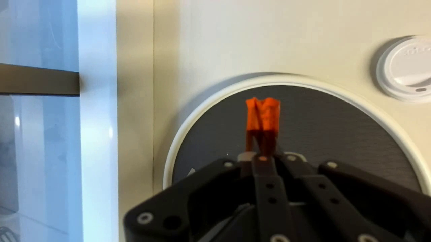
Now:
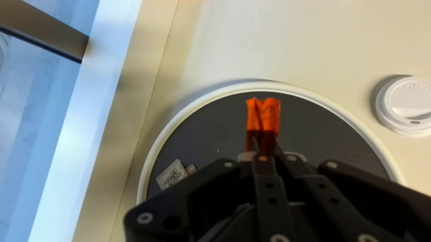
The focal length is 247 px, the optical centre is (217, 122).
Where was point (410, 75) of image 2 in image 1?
[410, 36]
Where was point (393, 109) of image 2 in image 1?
[395, 79]
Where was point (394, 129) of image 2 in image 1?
[399, 99]
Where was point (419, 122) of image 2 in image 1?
[424, 89]
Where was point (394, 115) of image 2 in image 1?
[396, 85]
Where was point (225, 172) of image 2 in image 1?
on the gripper
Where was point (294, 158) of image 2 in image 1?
on the gripper
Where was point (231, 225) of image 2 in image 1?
on the gripper
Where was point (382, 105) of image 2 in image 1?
[383, 76]
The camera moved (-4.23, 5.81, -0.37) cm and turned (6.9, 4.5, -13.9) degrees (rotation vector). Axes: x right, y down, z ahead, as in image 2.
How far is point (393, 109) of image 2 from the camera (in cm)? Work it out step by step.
In image 1: (395, 79)
Lens distortion: small
Without the rotation = (395, 79) rotated by (-6.9, -4.5, 13.9) degrees = (368, 149)
Disparity in y = 149 − 109 = 40 px
Pixels from centre = 149 − 122 = 27 px
Depth = (focal length × move down − pixels from centre × move ahead) ÷ disparity = (247 × 5.81 − 27 × (-0.37)) ÷ 40 = (1435.07 − (-9.99)) ÷ 40 = 1445.06 ÷ 40 = 36.1 cm
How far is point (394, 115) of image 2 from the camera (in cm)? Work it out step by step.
In image 1: (396, 85)
Lens distortion: small
Without the rotation = (396, 85) rotated by (-6.9, -4.5, 13.9) degrees = (368, 155)
Disparity in y = 155 − 115 = 40 px
Pixels from centre = 155 − 122 = 33 px
Depth = (focal length × move down − pixels from centre × move ahead) ÷ disparity = (247 × 5.81 − 33 × (-0.37)) ÷ 40 = (1435.07 − (-12.21)) ÷ 40 = 1447.28 ÷ 40 = 36.2 cm
